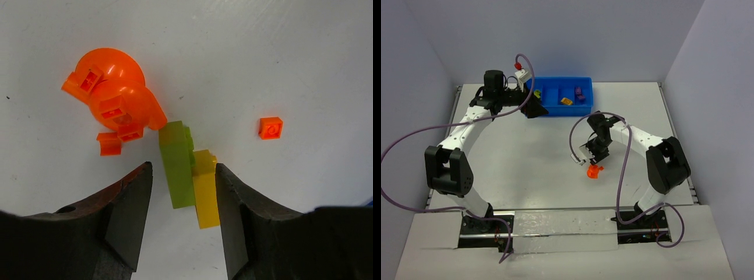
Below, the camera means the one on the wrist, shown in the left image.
What's the actual width across the tiny orange-red square plate at (271, 128)? In millimetres, please. Format: JSON
=> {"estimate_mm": 19}
Need to know how long the olive-green plastic brick at (178, 166) is before moving on. In millimetres, please. Format: JSON
=> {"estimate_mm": 70}
Measure how far the tiny orange-red square plate at (271, 128) and the yellow-orange brick at (205, 193) are from each other. In millimetres, please. Format: JSON
=> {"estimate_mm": 75}
What's the distance to the olive-green plastic brick at (178, 166) from the camera position? In millimetres, please. Format: JSON
=> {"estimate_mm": 165}
